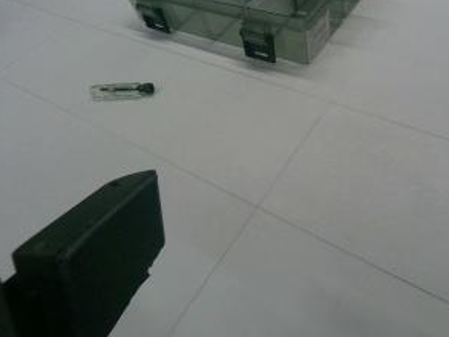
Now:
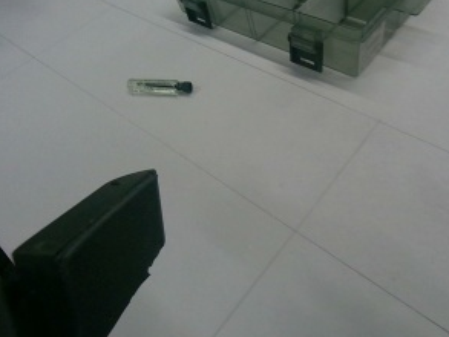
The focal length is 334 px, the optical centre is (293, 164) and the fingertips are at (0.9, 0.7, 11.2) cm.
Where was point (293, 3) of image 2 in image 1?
[244, 2]
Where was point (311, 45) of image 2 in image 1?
[262, 37]
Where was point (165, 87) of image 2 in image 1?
[127, 90]
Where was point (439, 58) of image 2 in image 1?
[383, 42]
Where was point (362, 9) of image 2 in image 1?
[309, 3]
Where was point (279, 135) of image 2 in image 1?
[239, 123]
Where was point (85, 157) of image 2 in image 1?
[53, 162]
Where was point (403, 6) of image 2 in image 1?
out of view
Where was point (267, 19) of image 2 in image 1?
[222, 18]
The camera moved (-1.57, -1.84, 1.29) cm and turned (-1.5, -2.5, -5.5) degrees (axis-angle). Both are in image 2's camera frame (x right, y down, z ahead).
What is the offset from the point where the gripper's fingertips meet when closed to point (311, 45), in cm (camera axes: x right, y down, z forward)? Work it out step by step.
In image 1: (262, 37)
Lens distortion: small
Corrected for the turn = (262, 37) rotated by (1.5, 2.5, 5.5) degrees = (289, 25)
Parallax in x = 289 − 311 = -22 px
Pixels from centre = 289 − 293 = -4 px
Depth = (focal length × move right − pixels from centre × move ahead) ÷ parallax = (334 × (-1.57) − (-4) × 1.29) ÷ (-22) = (-524.38 − (-5.16)) ÷ (-22) = -519.22 ÷ (-22) = 23.6 cm
Right of the camera = (x − centre x) × depth ÷ focal length = (311 − 293) × 23.6 ÷ 334 = 1.3 cm
Down from the camera = (y − centre y) × depth ÷ focal length = (45 − 164) × 23.6 ÷ 334 = -8.4 cm
Offset = (right, down, depth) − fingertips = (1.3, -8.4, 23.6) − (0.9, 0.7, 11.2) = (0.4, -9.1, 12.4) cm
Between the fingers? no
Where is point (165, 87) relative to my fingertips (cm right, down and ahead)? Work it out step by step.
In image 1: (127, 90)
Lens distortion: small
Corrected for the turn = (127, 90) rotated by (1.5, 2.5, 5.5) degrees = (152, 68)
Parallax in y = 68 − 87 = -19 px
Pixels from centre = 68 − 164 = -96 px
Depth = (focal length × move down − pixels from centre × move ahead) ÷ parallax = (334 × (-1.84) − (-96) × 1.29) ÷ (-19) = (-614.56 − (-123.84)) ÷ (-19) = -490.72 ÷ (-19) = 25.8 cm
Right of the camera ≈ -9.9 cm
Down from the camera ≈ -6.1 cm
Offset = (right, down, depth) − fingertips = (-9.9, -6.1, 25.8) − (0.9, 0.7, 11.2) = (-10.8, -6.8, 14.6) cm
Between the fingers? no
